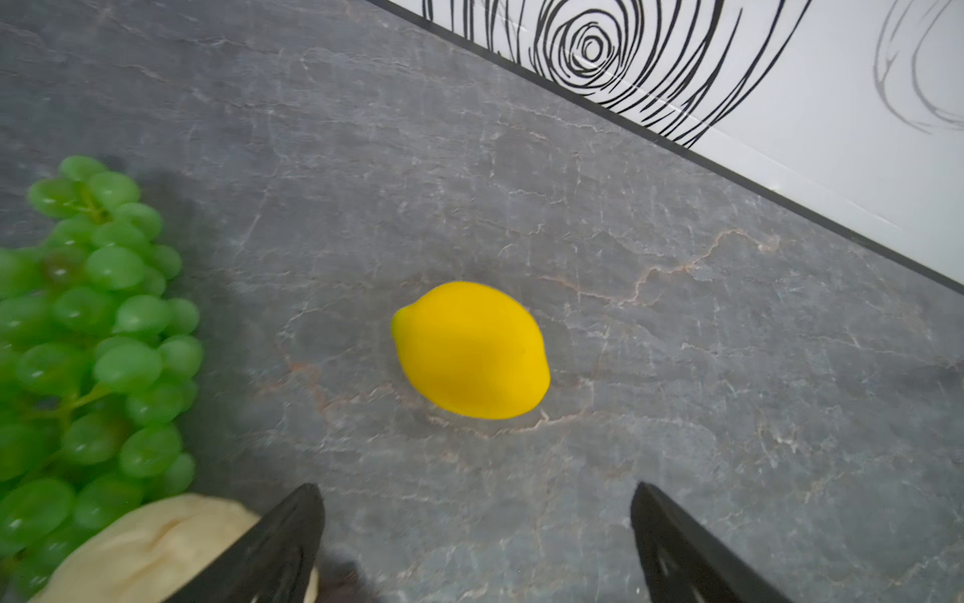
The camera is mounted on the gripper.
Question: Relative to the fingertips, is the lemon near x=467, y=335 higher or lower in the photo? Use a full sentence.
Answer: The lemon near x=467, y=335 is higher in the photo.

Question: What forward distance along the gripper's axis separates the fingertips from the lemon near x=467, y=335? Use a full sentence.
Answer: Depth-wise, along the approach, the lemon near x=467, y=335 lies in front of the fingers by 75 millimetres.

